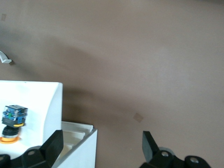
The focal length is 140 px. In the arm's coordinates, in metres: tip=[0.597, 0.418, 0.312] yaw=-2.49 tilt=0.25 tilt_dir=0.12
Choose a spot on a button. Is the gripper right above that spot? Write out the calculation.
Button: pixel (12, 120)
Where the gripper would land: (128, 102)
Gap right in the picture ~ -0.226 m
Gap up in the picture ~ -0.015 m
Picture right, in the arm's axes = (cos(yaw), sin(yaw)) = (cos(-2.49), sin(-2.49)) = (-0.795, -0.606)
Picture up, in the arm's axes = (-sin(yaw), cos(yaw)) = (0.606, -0.795)
Move = gap right * picture right + gap up * picture up = -0.226 * (-0.795, -0.606) + (-0.015) * (0.606, -0.795) = (0.171, 0.149) m
Target = tip + move = (0.597, 0.418) + (0.171, 0.149) = (0.768, 0.567) m
Distance to move = sqrt(0.171**2 + 0.149**2) = 0.227 m
Lined up (within 0.02 m)? 0.227 >= 0.02, so no
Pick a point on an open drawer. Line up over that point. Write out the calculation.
Open drawer: pixel (82, 149)
Where the gripper would land: (128, 102)
Gap right in the picture ~ -0.115 m
Gap up in the picture ~ -0.115 m
Picture right, in the arm's axes = (cos(yaw), sin(yaw)) = (cos(-2.49), sin(-2.49)) = (-0.795, -0.606)
Picture up, in the arm's axes = (-sin(yaw), cos(yaw)) = (0.606, -0.795)
Move = gap right * picture right + gap up * picture up = -0.115 * (-0.795, -0.606) + (-0.115) * (0.606, -0.795) = (0.022, 0.161) m
Target = tip + move = (0.597, 0.418) + (0.022, 0.161) = (0.619, 0.579) m
Distance to move = sqrt(0.022**2 + 0.161**2) = 0.162 m
Lined up before moving (within 0.02 m)? 0.162 >= 0.02, so no
